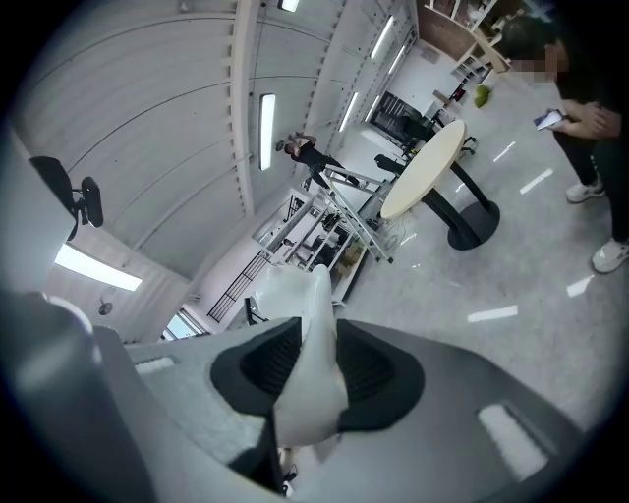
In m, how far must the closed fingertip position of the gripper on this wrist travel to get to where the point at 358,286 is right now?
2.555

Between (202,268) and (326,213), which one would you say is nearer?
(202,268)

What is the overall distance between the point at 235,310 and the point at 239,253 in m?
2.791

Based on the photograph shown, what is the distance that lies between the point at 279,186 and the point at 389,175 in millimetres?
4119

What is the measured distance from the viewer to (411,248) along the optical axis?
169.0 centimetres

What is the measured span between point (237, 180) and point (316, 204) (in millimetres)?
1955

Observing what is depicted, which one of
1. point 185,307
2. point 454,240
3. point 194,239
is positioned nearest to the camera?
point 454,240

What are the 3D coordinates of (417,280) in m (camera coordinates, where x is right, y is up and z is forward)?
(0.943, -0.315, 1.264)

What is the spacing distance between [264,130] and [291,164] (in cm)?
191.1

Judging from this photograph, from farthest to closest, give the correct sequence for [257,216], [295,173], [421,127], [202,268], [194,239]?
[295,173] > [257,216] > [202,268] > [194,239] > [421,127]

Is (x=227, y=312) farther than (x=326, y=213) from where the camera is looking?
Yes

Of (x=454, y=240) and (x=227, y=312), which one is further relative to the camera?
(x=227, y=312)

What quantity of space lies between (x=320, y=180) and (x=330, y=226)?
3.931ft

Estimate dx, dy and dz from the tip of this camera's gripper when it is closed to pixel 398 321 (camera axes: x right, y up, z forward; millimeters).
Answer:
(718, -611, 1055)

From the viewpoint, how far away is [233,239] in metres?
2.784

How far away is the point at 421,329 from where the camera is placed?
0.893 m

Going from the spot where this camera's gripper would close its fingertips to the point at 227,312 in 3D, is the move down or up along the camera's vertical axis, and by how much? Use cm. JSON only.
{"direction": "down", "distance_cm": 289.6}

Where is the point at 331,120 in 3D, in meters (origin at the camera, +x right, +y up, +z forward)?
(0.343, 3.458, 3.304)

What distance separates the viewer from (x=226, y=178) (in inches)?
74.52

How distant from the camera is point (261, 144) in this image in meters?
1.633

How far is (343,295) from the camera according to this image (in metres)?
2.530

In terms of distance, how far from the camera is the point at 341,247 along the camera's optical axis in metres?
2.956

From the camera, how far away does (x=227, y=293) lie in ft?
20.171

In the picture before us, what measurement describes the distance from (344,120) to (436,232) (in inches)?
140.05

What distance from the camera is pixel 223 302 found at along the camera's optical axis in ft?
19.466

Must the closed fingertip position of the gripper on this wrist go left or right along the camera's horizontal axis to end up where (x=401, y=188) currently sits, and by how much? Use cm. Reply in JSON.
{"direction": "right", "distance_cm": 68.5}

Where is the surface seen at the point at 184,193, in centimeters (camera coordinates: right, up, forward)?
(-164.2, 66.8, 138.8)
